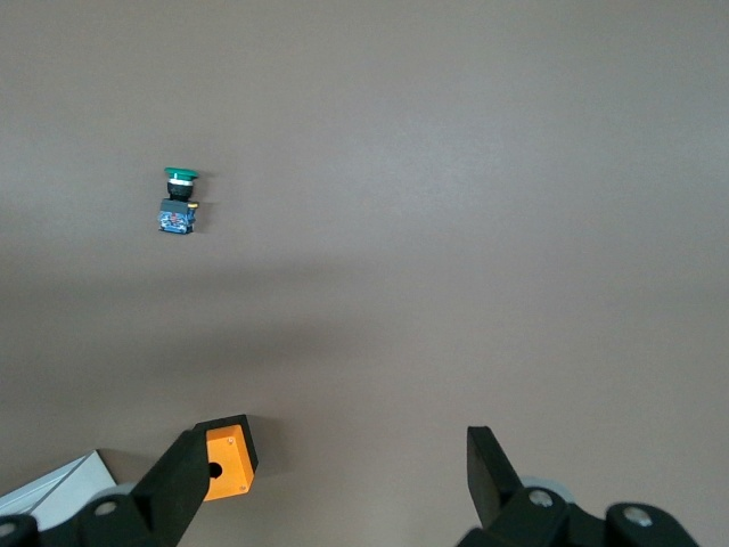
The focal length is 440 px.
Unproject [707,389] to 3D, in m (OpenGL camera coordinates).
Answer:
(0.480, -0.160, -0.615)

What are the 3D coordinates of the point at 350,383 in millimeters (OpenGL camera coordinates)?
(-23, -147, -601)

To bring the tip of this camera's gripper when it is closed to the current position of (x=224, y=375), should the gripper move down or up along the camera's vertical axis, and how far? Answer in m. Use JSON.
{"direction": "down", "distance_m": 0.075}

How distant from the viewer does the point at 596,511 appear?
25.09 inches

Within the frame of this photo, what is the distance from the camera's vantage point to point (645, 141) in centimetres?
56.6

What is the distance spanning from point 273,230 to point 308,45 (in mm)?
233

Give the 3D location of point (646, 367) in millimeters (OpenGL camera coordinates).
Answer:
(389, -128, -609)

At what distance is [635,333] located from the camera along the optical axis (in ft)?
1.97

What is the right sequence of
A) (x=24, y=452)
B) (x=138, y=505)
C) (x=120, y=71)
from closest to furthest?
(x=138, y=505) < (x=120, y=71) < (x=24, y=452)

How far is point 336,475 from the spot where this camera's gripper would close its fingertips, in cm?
50.7

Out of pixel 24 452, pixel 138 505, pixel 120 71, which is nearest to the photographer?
pixel 138 505

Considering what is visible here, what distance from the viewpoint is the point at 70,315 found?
576 mm

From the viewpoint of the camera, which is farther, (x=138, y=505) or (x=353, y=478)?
(x=353, y=478)

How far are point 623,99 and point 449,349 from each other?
392 mm

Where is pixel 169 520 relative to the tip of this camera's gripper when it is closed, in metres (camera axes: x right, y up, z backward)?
(-0.043, -0.007, 0.044)

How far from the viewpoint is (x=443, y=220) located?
0.57m

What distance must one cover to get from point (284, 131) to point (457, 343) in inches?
14.06

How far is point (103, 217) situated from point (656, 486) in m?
0.85

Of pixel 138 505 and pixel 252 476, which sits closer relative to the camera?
pixel 138 505

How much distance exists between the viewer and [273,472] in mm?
615

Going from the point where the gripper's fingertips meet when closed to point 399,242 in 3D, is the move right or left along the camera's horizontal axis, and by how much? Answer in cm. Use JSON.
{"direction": "right", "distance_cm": 5.3}

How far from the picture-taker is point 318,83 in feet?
1.79

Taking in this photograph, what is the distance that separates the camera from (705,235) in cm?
58.5

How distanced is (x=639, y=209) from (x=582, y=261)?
0.329ft

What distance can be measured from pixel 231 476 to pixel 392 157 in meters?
0.45

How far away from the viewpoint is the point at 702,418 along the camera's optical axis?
2.039 feet

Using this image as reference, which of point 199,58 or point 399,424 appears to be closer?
point 199,58
